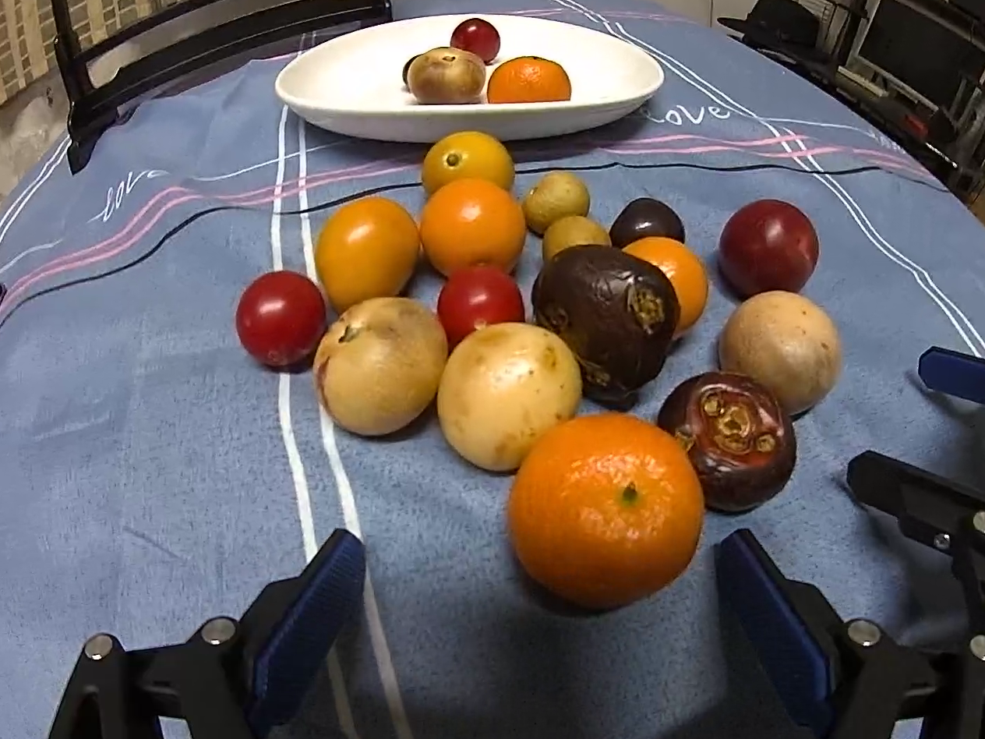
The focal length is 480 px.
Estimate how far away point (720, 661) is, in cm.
10.3
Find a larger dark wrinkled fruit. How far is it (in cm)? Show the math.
Location: (611, 305)
Edge pixels: (567, 249), (654, 377)
Size in the image = sqrt((654 - 567)^2 + (377 - 249)^2) = 155 px
Real size: about 4.2 cm
Distance = focal length * real size / size in the image = 480 * 4.2 / 155 = 13.0 cm
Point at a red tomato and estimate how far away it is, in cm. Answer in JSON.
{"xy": [282, 319], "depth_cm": 13.0}
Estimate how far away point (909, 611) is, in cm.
10.8
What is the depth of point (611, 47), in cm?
29.5
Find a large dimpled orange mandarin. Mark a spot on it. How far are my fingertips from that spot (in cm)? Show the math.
Where the fingertips would meet: pixel (538, 525), depth: about 13.1 cm
Large dimpled orange mandarin: pixel (607, 502), depth: about 9.2 cm
Ahead = object depth - fingertip depth = 9.2 - 13.1 = -3.9 cm
Right of the fingertips: about 1.4 cm
Down from the fingertips: about -1.5 cm
Total distance = sqrt(ahead^2 + right^2 + down^2) = sqrt((-3.9)^2 + 1.4^2 + (-1.5)^2) = 4.4 cm
